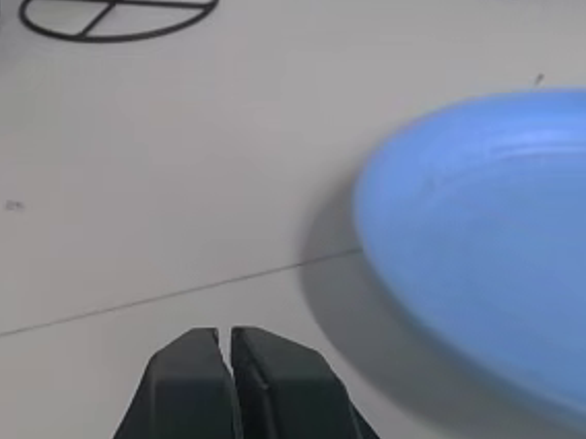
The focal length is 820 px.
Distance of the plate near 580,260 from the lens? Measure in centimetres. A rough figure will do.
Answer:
About 30cm.
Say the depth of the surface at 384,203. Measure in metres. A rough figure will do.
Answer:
Depth: 0.31m.
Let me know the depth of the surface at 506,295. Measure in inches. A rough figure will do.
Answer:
Somewhere near 11in.
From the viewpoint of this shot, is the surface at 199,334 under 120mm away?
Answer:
yes
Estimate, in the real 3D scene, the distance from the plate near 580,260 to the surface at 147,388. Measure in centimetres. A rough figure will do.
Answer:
Close to 25cm.
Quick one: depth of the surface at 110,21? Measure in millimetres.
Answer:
That's 503mm.
